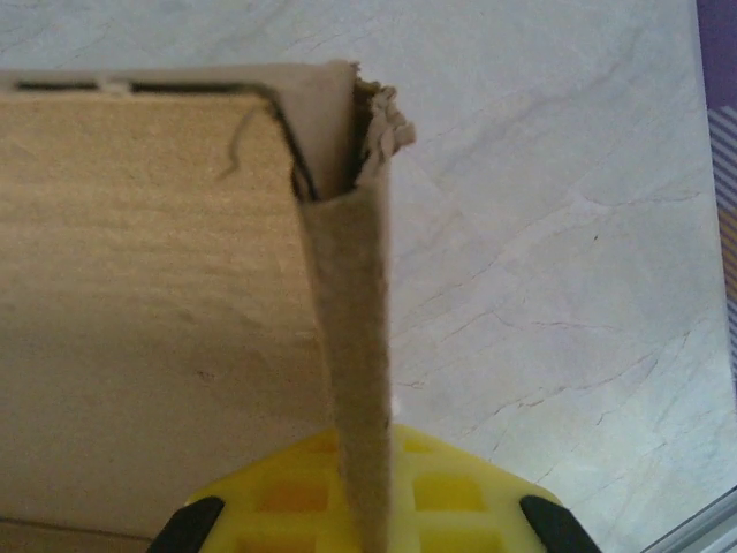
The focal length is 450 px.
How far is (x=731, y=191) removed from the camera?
337 mm

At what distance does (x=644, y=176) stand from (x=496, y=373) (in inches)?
6.63

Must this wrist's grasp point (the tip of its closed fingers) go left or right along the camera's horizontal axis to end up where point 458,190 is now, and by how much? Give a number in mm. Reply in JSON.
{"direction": "right", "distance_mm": 54}

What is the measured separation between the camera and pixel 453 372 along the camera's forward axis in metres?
0.277

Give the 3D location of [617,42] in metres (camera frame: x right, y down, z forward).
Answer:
(0.160, -0.148, 0.282)

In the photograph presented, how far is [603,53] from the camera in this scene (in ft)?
0.917

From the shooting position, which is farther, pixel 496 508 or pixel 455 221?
pixel 455 221

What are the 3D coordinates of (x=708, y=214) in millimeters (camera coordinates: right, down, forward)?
(256, -47, 331)

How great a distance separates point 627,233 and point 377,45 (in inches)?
8.22

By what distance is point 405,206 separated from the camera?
251mm

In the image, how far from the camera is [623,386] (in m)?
0.327

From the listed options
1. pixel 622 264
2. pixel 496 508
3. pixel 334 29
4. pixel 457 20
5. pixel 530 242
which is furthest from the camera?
pixel 622 264

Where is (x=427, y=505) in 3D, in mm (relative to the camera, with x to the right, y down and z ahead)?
(10, 35, 69)

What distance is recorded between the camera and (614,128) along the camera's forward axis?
0.954 feet

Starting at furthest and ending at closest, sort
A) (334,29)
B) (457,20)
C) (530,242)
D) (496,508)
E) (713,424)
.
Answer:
(713,424)
(530,242)
(457,20)
(334,29)
(496,508)

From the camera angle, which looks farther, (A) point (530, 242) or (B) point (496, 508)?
(A) point (530, 242)

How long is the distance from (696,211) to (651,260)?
0.053m

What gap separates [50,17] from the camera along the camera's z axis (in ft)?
0.614

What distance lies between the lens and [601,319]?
311 millimetres

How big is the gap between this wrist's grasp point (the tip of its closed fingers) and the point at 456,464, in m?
0.025

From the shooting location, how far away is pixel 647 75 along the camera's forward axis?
293 mm

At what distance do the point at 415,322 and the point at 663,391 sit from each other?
0.223 meters

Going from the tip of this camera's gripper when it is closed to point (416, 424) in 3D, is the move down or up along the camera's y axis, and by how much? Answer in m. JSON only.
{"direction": "down", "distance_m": 0.054}

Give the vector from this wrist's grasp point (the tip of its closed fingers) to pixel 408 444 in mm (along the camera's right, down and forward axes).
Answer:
(7, -5, -11)

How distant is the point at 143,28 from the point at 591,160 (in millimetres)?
262

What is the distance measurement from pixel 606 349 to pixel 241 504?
12.46 inches

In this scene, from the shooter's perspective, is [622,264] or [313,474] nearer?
[313,474]
